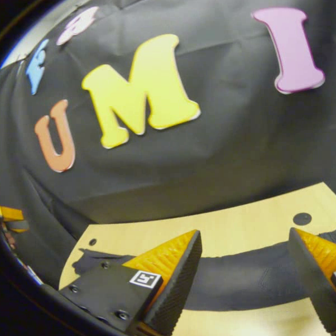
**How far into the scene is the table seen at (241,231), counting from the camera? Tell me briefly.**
That's 44.1 centimetres.

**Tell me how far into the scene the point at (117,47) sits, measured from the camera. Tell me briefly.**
Roughly 48.5 centimetres from the viewpoint.

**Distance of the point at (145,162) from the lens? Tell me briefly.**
The depth is 61.3 centimetres.

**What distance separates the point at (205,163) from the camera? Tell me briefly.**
About 54.6 centimetres from the camera.

